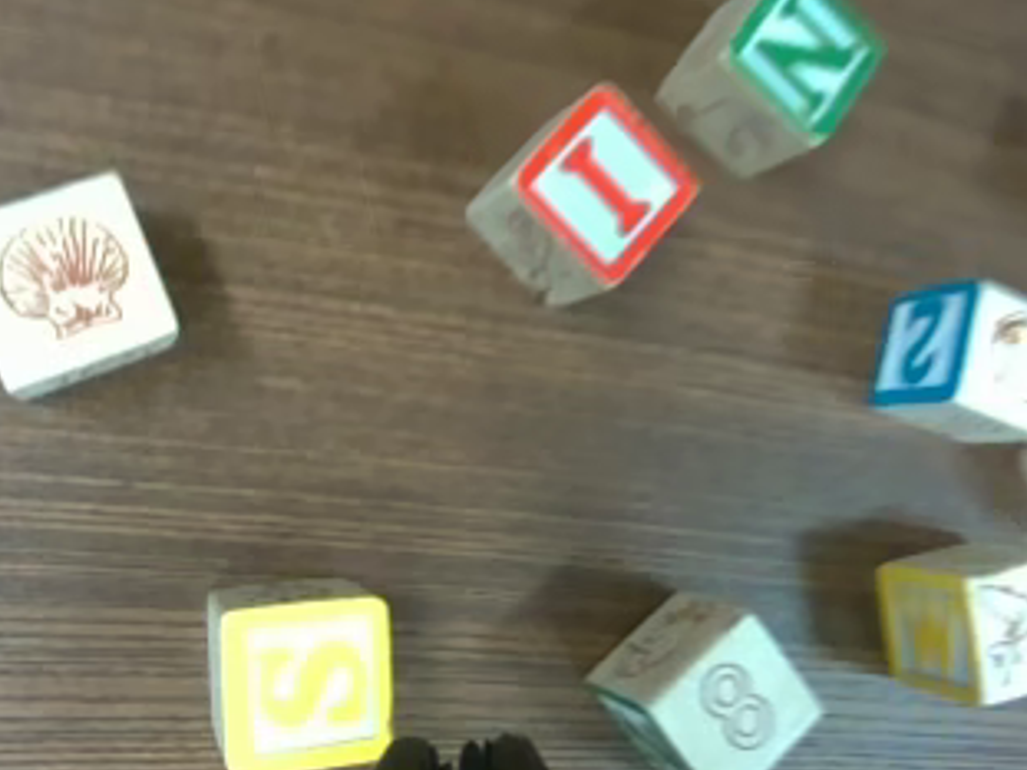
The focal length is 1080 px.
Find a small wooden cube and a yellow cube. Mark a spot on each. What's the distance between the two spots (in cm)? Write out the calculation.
Small wooden cube: at (698, 685), depth ≈ 21.1 cm
Yellow cube: at (302, 636), depth ≈ 18.9 cm
Gap across the image ≈ 7.6 cm
Depth gap = 21.1 − 18.9 = 2.2 cm
Straight-line distance = √(gap across the image² + depth gap²) = √(7.6² + 2.2²) = 7.9 cm
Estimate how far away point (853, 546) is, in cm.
26.1
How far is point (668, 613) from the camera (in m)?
0.235
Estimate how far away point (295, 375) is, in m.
0.222
